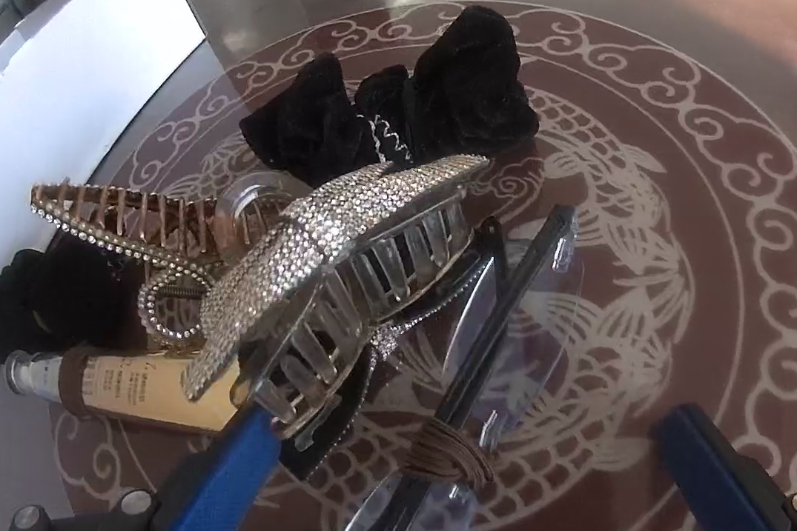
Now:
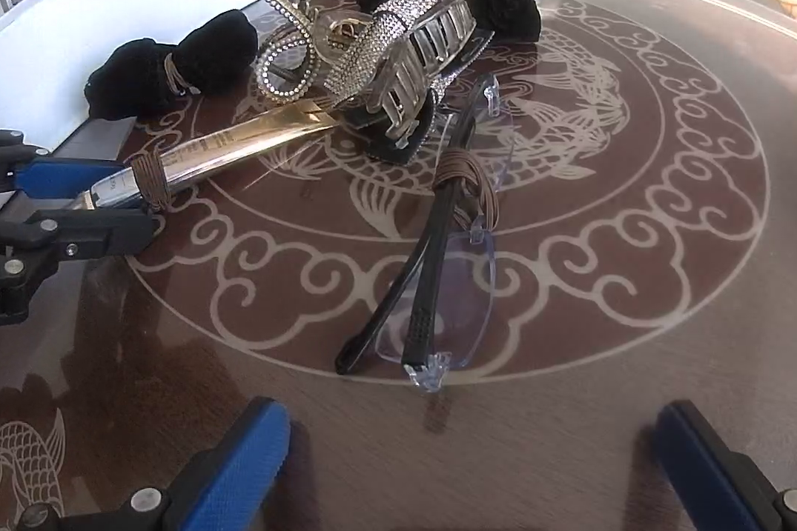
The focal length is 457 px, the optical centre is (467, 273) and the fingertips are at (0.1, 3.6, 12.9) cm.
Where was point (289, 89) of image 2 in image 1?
[184, 327]
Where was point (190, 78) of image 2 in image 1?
[55, 325]
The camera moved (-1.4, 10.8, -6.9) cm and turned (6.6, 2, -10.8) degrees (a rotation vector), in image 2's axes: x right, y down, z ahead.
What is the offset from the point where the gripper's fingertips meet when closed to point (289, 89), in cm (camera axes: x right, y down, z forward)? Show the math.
Match in image 1: (184, 327)
Lens distortion: too large to triangulate
Depth ~ 20.5 cm
Right of the camera ~ -9.0 cm
Down from the camera ~ -9.3 cm
Offset = (right, down, depth) - fingertips = (-9.0, -9.3, 20.5) - (0.1, 3.6, 12.9) = (-9.1, -12.9, 7.6) cm
Is that point where the fingertips would close? no
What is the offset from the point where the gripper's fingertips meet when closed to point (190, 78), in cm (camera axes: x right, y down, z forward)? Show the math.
Match in image 1: (55, 325)
Lens distortion: too large to triangulate
Depth ~ 19.8 cm
Right of the camera ~ -15.1 cm
Down from the camera ~ -10.6 cm
Offset = (right, down, depth) - fingertips = (-15.1, -10.6, 19.8) - (0.1, 3.6, 12.9) = (-15.2, -14.2, 6.9) cm
Is that point where the fingertips would close? no
